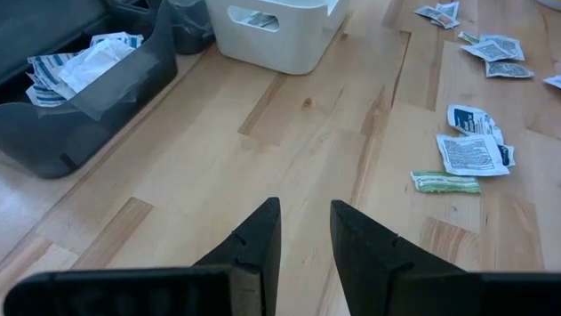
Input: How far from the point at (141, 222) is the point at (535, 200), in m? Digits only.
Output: 0.339
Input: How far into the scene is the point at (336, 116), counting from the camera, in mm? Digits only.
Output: 308
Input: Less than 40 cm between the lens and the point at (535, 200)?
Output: Yep.
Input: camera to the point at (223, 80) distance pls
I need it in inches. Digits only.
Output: 13.4
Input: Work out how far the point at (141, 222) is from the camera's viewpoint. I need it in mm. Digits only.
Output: 235
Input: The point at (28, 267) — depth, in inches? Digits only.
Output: 8.4
